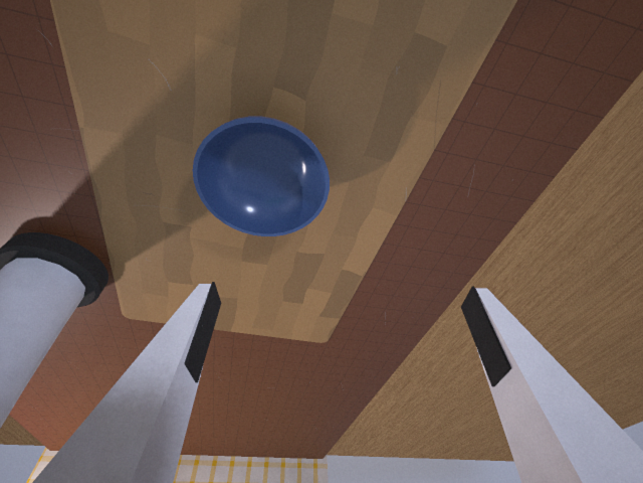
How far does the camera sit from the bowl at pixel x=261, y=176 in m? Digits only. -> 0.248
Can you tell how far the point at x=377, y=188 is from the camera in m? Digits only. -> 0.264
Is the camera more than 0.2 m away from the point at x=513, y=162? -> yes
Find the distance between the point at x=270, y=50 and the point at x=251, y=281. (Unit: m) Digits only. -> 0.222
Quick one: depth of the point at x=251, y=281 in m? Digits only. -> 0.338
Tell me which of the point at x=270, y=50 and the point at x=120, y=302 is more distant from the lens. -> point at x=120, y=302
